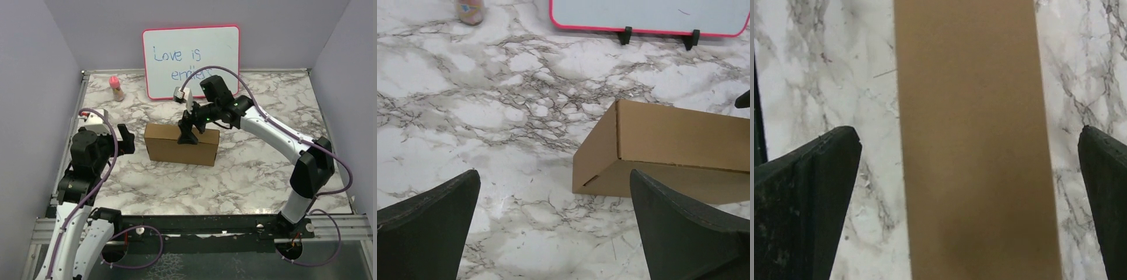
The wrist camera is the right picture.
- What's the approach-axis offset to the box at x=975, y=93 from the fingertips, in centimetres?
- 1.6 centimetres
